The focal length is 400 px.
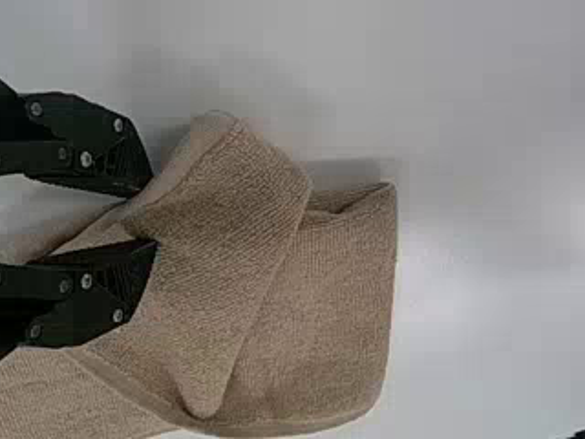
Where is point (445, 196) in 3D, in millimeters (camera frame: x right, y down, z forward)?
(103, -16, 269)

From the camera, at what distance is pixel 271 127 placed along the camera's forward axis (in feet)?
0.703

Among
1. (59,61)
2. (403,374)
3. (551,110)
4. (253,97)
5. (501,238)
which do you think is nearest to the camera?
(59,61)

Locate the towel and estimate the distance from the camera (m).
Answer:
[328,302], 0.256 m

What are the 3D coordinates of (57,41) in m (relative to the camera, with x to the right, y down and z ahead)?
(-0.102, -0.078, 0.171)

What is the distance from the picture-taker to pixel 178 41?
0.602 ft

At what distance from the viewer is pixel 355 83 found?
21.6 centimetres

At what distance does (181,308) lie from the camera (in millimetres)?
214

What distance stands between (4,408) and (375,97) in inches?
11.33

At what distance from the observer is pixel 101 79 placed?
0.597ft

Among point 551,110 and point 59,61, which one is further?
point 551,110

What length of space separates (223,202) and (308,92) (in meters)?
0.073

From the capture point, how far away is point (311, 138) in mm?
223

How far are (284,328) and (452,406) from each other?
24.3cm

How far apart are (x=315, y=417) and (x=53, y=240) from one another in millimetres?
203

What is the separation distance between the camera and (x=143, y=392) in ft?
0.794

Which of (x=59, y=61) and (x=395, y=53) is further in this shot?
(x=395, y=53)

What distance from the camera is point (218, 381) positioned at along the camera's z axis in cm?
23.4
